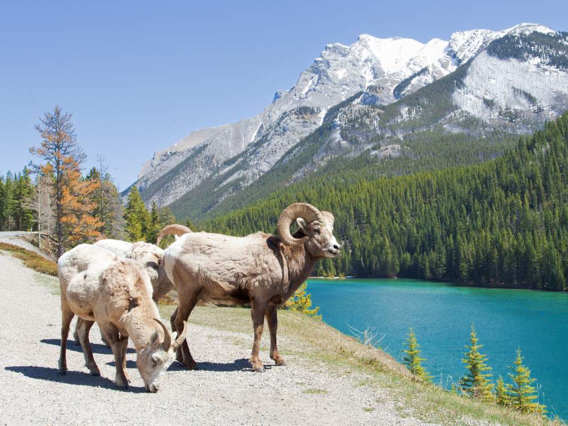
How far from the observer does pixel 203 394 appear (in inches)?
355

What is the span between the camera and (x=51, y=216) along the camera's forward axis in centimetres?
4817

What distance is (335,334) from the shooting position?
23.1 metres

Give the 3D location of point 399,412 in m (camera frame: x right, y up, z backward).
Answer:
(2.03, -3.51, -8.58)

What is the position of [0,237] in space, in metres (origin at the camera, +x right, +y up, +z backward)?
(-33.07, -2.85, -57.72)

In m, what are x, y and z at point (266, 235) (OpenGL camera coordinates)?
(-0.44, -0.57, -12.27)

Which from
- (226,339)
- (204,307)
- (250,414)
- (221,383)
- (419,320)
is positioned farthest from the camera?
(419,320)

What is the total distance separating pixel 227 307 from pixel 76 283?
21337mm

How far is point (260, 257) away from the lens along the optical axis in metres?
11.5

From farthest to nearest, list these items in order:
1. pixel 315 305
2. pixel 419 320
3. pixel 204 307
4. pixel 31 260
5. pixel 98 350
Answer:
pixel 315 305 → pixel 419 320 → pixel 31 260 → pixel 204 307 → pixel 98 350

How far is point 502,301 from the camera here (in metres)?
73.8

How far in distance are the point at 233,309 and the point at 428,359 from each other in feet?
48.8

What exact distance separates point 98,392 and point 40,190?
5024cm

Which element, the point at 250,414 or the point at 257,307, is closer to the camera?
the point at 250,414

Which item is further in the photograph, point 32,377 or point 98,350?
point 98,350

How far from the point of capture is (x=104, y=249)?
1046cm

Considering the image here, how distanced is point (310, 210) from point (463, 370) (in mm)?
24454

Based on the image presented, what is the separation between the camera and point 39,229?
5408 centimetres

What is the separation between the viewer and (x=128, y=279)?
358 inches

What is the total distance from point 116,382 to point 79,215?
41.1 meters

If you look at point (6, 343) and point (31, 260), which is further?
point (31, 260)

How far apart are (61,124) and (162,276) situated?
3182cm

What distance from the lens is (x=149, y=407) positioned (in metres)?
7.77
